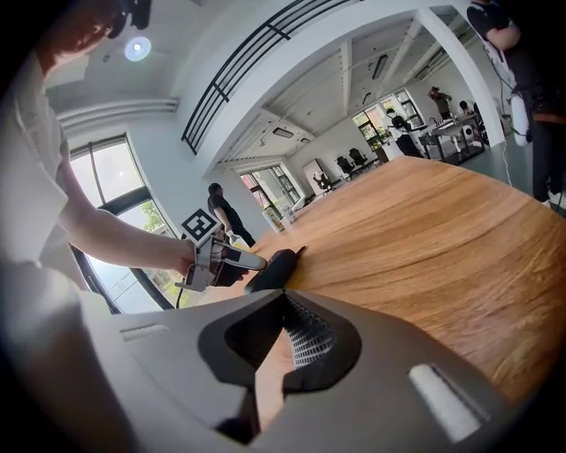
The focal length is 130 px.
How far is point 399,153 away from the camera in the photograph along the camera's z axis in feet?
7.155

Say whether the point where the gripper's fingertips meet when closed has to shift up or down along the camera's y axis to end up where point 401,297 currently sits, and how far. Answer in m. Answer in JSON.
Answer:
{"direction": "down", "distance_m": 0.033}

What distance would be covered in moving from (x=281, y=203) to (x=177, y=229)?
11.519 ft

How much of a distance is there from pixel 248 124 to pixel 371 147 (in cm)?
464.7

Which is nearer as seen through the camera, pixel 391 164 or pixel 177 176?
pixel 391 164

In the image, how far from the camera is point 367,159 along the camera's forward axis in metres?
4.536

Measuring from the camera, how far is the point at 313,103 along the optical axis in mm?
2639

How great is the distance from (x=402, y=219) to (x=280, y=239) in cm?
48.1

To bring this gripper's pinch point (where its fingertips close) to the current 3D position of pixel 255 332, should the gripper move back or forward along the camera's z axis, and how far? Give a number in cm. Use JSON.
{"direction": "back", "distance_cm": 3.9}

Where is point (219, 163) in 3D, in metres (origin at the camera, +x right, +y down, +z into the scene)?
(-1.699, -1.579, 3.088)

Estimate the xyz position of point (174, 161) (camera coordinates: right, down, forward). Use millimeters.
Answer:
(-2364, -1341, 2221)

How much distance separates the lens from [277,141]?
3.725m

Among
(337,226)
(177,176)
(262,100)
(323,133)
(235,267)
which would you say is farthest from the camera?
(323,133)

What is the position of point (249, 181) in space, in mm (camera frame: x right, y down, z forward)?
(-1140, -1358, 4094)

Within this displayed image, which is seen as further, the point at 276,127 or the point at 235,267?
the point at 276,127

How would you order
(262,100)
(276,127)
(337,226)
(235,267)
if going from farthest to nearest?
(276,127) > (262,100) > (337,226) > (235,267)

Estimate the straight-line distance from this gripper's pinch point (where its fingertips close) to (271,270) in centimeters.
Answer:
17.5

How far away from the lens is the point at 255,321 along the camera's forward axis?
6.8 cm

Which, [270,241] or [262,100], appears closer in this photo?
[270,241]

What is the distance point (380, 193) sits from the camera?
1.226 ft

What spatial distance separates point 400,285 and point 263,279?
228 mm

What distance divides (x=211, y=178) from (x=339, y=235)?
3.301 m

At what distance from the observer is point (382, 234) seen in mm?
228

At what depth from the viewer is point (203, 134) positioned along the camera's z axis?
2296 millimetres

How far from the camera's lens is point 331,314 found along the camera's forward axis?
0.066 meters

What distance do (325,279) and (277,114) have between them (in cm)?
313.9

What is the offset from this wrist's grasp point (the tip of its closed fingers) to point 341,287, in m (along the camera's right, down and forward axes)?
(0.097, 0.047, 0.087)
